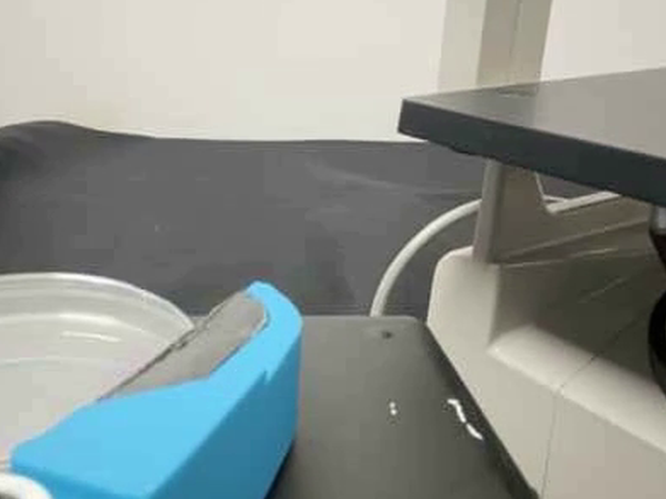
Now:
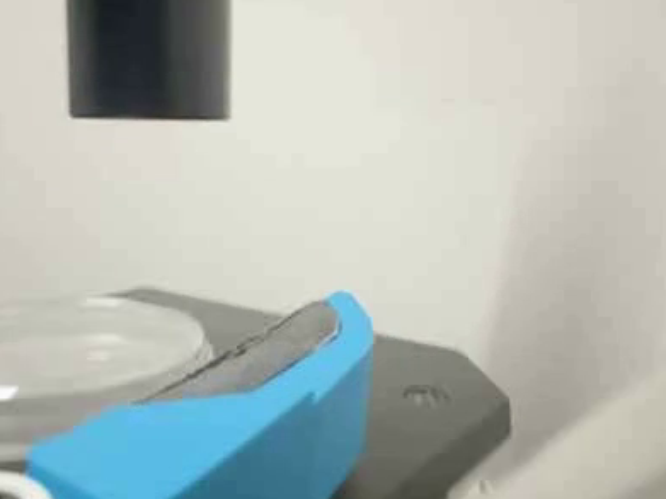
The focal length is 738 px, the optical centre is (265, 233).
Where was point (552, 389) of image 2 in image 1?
out of view
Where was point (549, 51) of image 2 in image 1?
out of view
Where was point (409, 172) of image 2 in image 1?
out of view
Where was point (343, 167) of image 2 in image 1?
out of view
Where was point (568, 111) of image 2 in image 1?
out of view
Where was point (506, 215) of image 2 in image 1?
out of view
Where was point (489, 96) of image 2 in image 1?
out of view
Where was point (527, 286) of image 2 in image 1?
out of view
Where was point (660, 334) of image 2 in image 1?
out of view
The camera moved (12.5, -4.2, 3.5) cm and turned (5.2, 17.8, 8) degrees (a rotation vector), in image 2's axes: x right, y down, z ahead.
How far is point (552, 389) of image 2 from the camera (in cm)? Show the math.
Match in image 1: out of view, so can't triangulate
Depth by eye ≈ 35.8 cm
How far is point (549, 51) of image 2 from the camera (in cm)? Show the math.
Match in image 1: out of view, so can't triangulate
Depth by eye ≈ 34.9 cm
